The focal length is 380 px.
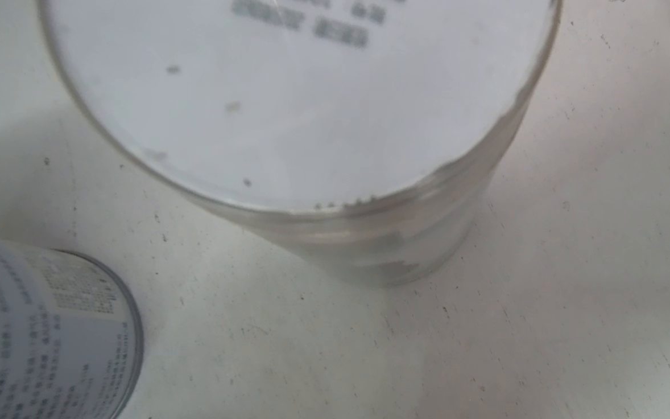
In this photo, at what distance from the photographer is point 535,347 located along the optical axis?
0.430ft

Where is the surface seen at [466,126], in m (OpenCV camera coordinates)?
(0.021, -0.012, 0.058)

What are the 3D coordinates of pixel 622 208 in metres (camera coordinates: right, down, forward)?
(0.120, -0.002, 0.137)

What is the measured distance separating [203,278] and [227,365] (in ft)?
0.109

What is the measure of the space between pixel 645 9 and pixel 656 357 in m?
0.148

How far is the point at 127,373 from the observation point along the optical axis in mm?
154

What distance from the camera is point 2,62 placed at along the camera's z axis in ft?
0.676

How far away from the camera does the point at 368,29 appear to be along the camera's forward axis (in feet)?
0.214

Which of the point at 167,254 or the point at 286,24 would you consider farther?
the point at 167,254

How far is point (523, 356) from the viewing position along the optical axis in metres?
0.131

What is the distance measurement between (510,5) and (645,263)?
0.130m

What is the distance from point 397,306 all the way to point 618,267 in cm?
9.3

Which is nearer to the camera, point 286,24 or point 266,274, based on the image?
point 286,24

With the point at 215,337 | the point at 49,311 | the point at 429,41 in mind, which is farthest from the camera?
the point at 215,337

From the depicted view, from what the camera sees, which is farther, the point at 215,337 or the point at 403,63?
the point at 215,337

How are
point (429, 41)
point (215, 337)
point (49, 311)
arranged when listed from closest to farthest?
point (429, 41), point (49, 311), point (215, 337)

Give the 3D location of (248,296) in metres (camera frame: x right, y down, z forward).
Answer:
(-0.032, 0.033, 0.160)

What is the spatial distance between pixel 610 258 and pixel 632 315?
0.076 ft

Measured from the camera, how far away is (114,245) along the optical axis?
17.5cm

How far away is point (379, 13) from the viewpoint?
0.215ft

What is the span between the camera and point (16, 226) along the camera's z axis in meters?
0.185

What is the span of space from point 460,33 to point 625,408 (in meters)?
0.144

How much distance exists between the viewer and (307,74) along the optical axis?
0.066 meters
